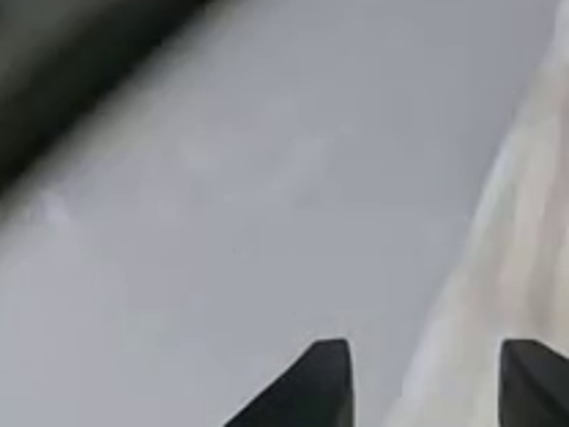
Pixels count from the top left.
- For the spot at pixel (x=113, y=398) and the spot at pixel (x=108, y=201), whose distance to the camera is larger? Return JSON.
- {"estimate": "spot at pixel (x=108, y=201)"}
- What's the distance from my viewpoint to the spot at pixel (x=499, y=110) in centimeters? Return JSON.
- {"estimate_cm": 31.1}
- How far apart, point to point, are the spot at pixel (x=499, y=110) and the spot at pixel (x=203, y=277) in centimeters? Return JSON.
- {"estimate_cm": 11.9}
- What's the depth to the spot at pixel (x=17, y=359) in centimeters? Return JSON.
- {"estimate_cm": 30.1}
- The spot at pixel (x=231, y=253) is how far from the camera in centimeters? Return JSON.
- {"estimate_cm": 30.5}
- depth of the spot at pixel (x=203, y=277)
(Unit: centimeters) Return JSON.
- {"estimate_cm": 30.1}
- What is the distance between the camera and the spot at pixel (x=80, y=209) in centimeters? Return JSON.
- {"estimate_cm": 33.5}
